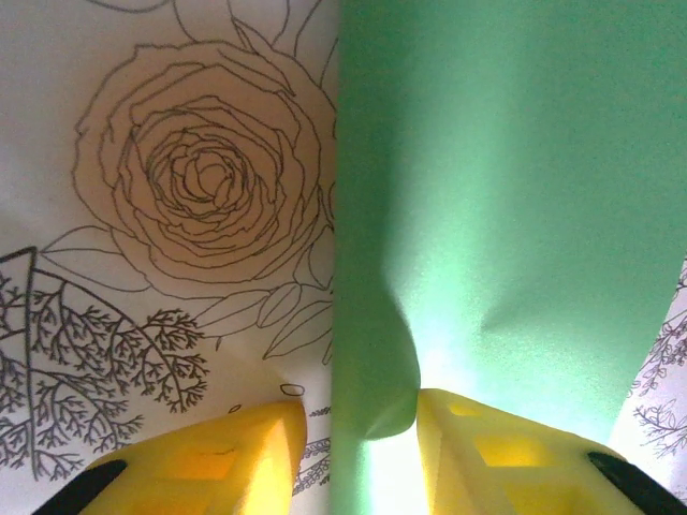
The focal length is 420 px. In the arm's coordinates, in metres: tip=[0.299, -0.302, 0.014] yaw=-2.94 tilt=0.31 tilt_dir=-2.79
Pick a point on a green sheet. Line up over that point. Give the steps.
Green sheet: pixel (511, 199)
Where the gripper would land: (355, 411)
Gap right in the picture ≈ 0.031 m
Gap up in the picture ≈ 0.047 m
Picture right, in the arm's axes = (cos(yaw), sin(yaw)) = (cos(-2.94), sin(-2.94)) = (-0.980, -0.200)
Picture up, in the arm's axes = (-sin(yaw), cos(yaw)) = (0.200, -0.980)
Move = gap right × picture right + gap up × picture up = 0.031 × (-0.980, -0.200) + 0.047 × (0.200, -0.980) = (-0.021, -0.052) m
Goal = tip + move = (0.299, -0.302) + (-0.021, -0.052) = (0.278, -0.354) m
Length of the move = √((-0.021)² + (-0.052)²) = 0.056 m
Already lined up (within 0.02 m)? 0.056 ≥ 0.02, so no
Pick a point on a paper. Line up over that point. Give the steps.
Paper: pixel (167, 140)
Where the gripper would land: (355, 411)
Gap right in the picture ≈ -0.028 m
Gap up in the picture ≈ 0.061 m
Picture right, in the arm's axes = (cos(yaw), sin(yaw)) = (cos(-2.94), sin(-2.94)) = (-0.980, -0.200)
Picture up, in the arm's axes = (-sin(yaw), cos(yaw)) = (0.200, -0.980)
Move = gap right × picture right + gap up × picture up = -0.028 × (-0.980, -0.200) + 0.061 × (0.200, -0.980) = (0.040, -0.054) m
Goal = tip + move = (0.299, -0.302) + (0.040, -0.054) = (0.339, -0.356) m
Length of the move = √(0.040² + (-0.054)²) = 0.067 m
Already lined up (within 0.02 m)? 0.067 ≥ 0.02, so no
